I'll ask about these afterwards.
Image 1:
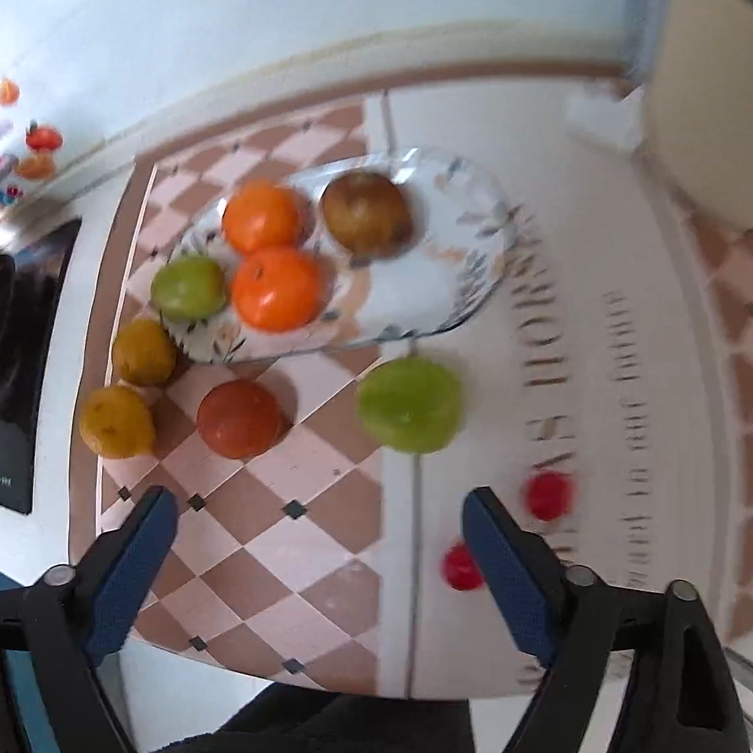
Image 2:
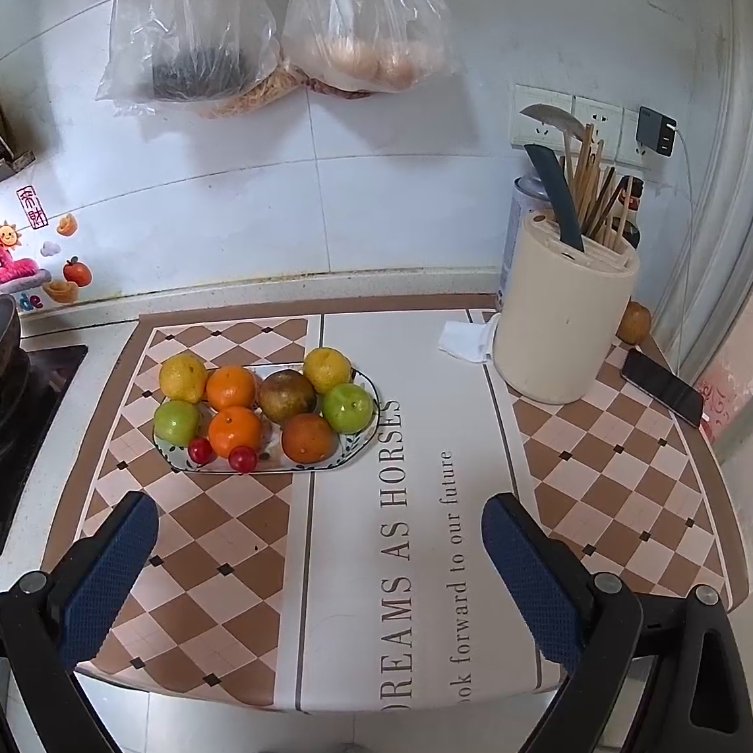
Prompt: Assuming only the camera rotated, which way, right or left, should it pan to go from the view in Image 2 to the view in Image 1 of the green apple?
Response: right

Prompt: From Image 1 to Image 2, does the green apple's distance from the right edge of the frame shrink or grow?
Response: shrink

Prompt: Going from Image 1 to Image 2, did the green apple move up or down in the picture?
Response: down

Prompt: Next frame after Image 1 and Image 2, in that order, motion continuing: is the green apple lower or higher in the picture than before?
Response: lower

